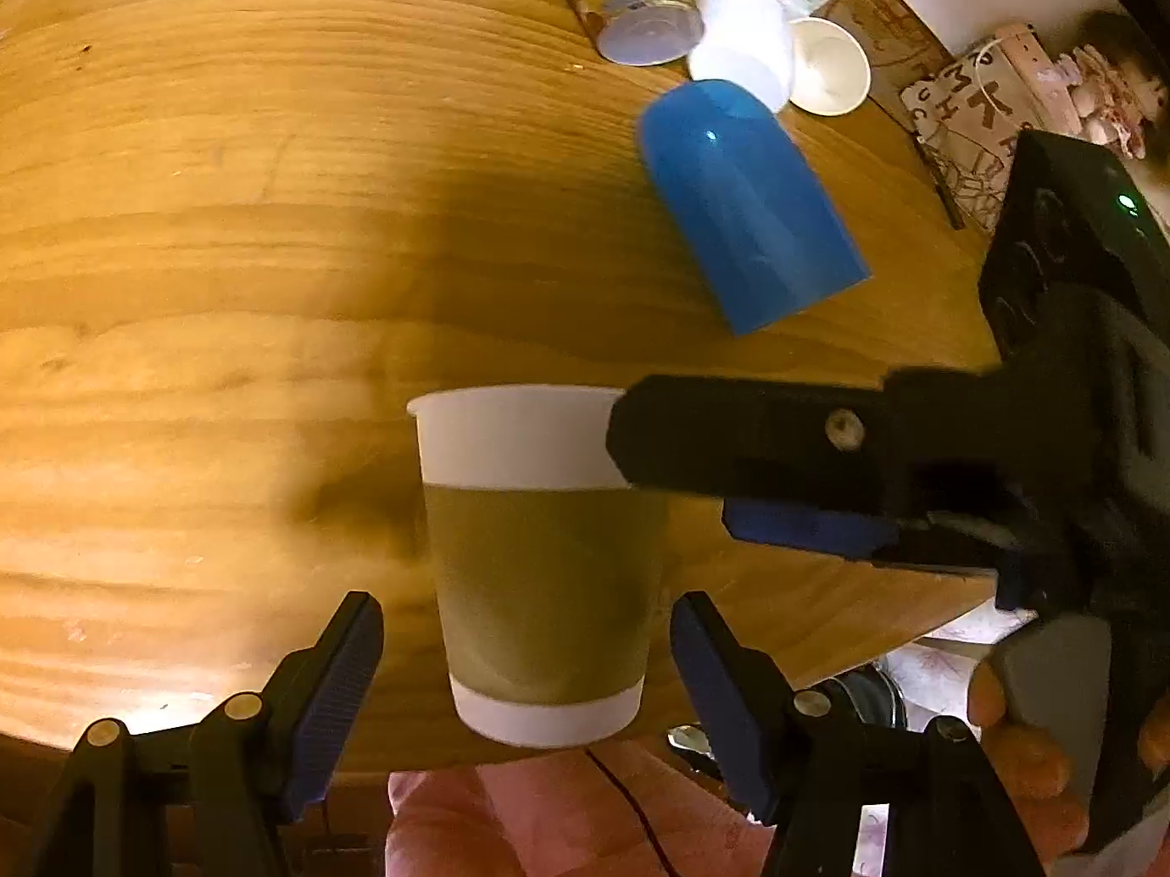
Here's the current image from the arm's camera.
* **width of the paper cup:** 2.1 in
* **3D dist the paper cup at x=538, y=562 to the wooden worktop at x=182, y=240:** 5.9 in
